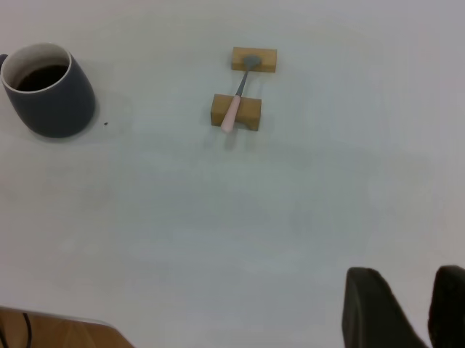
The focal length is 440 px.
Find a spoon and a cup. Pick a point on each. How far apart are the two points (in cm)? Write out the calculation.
Spoon: at (237, 101), depth ≈ 54.4 cm
Cup: at (54, 101), depth ≈ 50.5 cm
Gap across the image ≈ 20.9 cm
Depth gap = 54.4 − 50.5 = 3.9 cm
Total distance = √(gap across the image² + depth gap²) = √(20.9² + 3.9²) = 21.3 cm
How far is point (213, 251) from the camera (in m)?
0.481
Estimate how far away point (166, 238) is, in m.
0.489
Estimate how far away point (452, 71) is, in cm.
60.3
